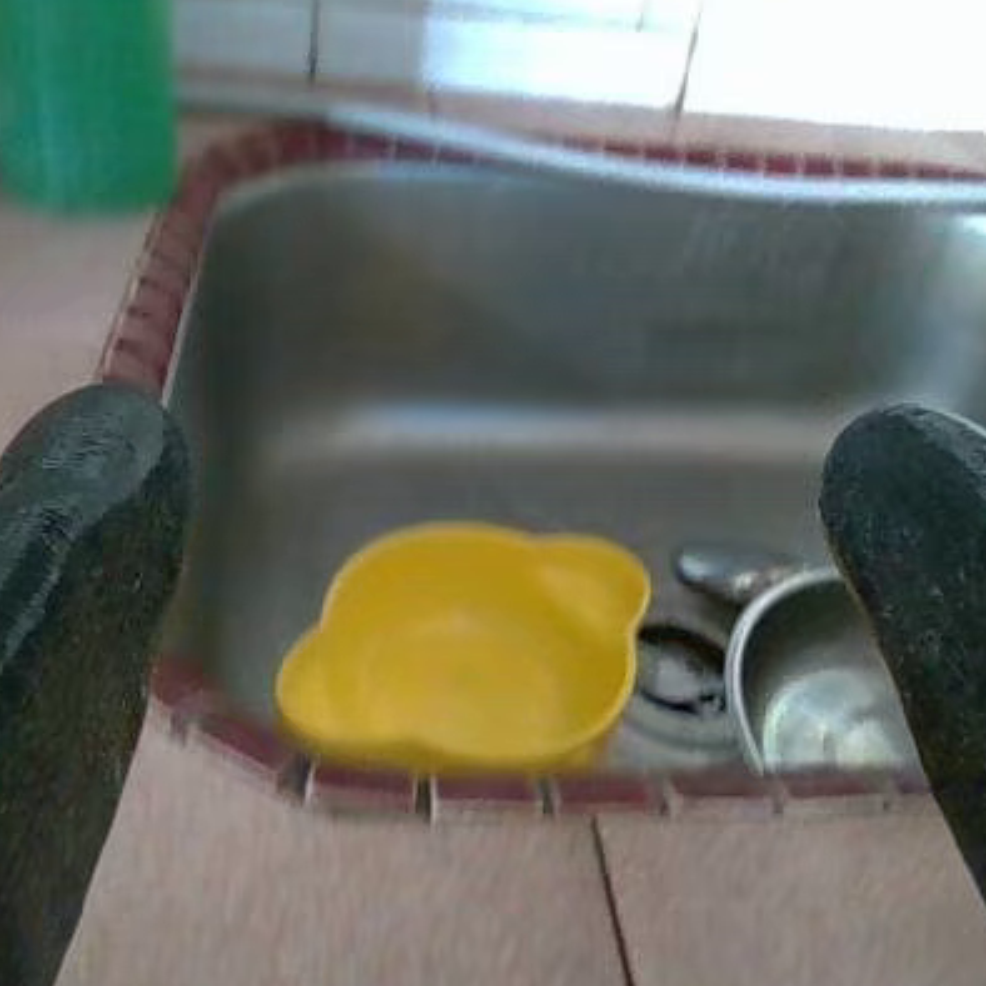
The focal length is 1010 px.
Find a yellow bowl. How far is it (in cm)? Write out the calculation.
Location: (456, 651)
Opposite edges: (307, 632), (635, 670)
Apparent size = √((635 - 307)² + (670 - 632)²) = 330 px
Physical size ≈ 11.0 cm
Distance = focal length · physical size / apparent size = 1010 · 11.0 / 330 = 33.7 cm
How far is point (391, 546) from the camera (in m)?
0.37
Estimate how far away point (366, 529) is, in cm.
45.1
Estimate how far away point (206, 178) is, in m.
0.38
